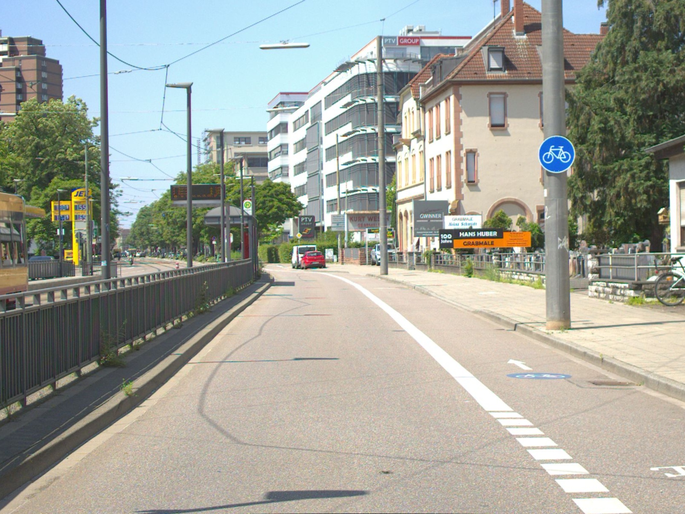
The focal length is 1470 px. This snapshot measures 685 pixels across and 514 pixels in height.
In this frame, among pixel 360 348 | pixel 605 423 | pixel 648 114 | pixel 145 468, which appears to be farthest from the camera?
pixel 648 114

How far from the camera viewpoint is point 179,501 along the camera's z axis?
28.4 feet

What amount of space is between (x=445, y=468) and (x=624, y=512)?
1956 millimetres

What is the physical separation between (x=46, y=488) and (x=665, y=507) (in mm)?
3800

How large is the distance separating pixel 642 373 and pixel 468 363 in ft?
11.0

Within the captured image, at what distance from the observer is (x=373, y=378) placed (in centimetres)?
1691

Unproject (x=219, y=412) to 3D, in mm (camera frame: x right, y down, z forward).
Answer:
(-1107, 1392, 13224)

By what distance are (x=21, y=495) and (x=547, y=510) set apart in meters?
3.17

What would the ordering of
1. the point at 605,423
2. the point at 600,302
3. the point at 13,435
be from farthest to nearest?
the point at 600,302 → the point at 605,423 → the point at 13,435

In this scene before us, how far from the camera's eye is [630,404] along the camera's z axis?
14341 mm

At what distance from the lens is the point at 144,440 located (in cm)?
1132

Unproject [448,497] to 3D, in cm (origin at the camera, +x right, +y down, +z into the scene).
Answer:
(61, 139, 853)

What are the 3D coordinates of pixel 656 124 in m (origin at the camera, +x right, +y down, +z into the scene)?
(10.57, -4.44, 49.25)

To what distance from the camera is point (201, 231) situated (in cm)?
3019

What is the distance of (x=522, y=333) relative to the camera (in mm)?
25550

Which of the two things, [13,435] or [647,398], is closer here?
[13,435]

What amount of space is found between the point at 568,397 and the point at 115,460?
601cm

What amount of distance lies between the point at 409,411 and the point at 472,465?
141 inches

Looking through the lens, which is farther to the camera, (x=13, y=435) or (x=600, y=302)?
(x=600, y=302)

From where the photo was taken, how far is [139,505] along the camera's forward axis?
28.2 feet

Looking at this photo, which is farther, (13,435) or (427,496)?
(13,435)

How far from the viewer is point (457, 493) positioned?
343 inches

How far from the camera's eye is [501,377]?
56.6ft
